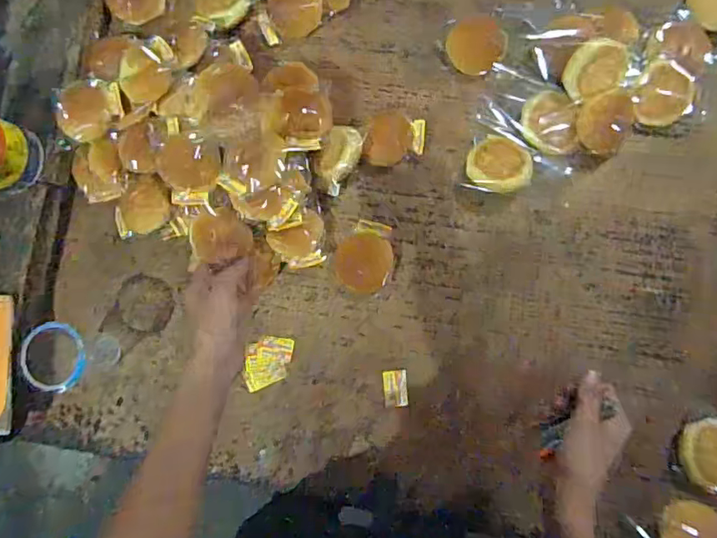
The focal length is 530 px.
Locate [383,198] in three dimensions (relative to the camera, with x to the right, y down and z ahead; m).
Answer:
(0.042, -0.113, 0.846)

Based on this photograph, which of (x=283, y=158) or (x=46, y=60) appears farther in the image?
(x=46, y=60)

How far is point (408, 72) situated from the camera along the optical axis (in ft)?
2.860

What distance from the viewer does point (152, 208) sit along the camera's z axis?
0.843m

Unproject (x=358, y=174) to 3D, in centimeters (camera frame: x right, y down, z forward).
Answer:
(0.2, -15.0, 84.3)

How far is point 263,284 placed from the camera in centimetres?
85.5

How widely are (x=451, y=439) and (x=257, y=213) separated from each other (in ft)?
1.487

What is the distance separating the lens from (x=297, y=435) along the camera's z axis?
0.856m

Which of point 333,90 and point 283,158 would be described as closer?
point 283,158

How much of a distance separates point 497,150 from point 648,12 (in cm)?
32.9

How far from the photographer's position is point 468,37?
2.779 ft

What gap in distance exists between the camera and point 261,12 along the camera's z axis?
0.889m

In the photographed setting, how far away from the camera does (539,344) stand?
81.2 cm

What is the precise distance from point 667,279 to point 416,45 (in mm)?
539

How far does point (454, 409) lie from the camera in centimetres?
82.8

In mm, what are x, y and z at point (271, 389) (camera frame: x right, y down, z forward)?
(-138, 191, 860)

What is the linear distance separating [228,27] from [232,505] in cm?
76.6

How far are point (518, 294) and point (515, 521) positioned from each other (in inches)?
12.84

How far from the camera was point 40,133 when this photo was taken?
0.869m

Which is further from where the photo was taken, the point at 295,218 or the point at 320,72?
the point at 320,72

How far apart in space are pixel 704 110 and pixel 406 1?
49.1 centimetres
